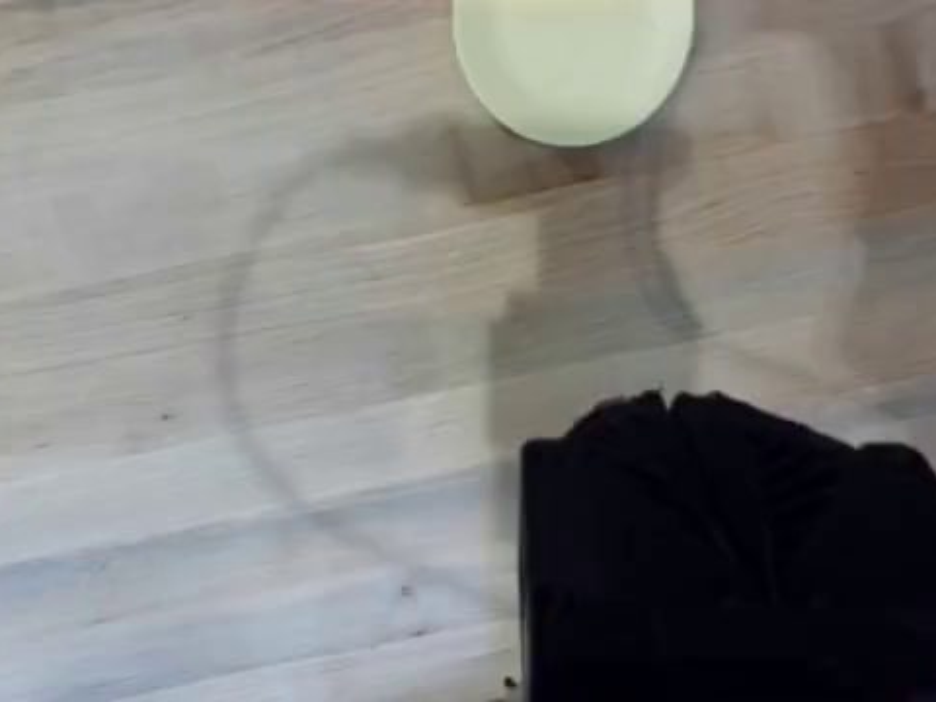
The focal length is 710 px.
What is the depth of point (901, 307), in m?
0.38
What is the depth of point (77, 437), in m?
0.38
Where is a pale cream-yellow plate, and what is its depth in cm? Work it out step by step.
Location: (574, 57)
Endpoints: (465, 74), (681, 74)
Span in the image = 681 − 465 = 216 px
Real span ≈ 10.5 cm
Depth = focal length × real span ÷ span in the image = 710 × 10.5 ÷ 216 = 34.5 cm
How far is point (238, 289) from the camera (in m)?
0.37
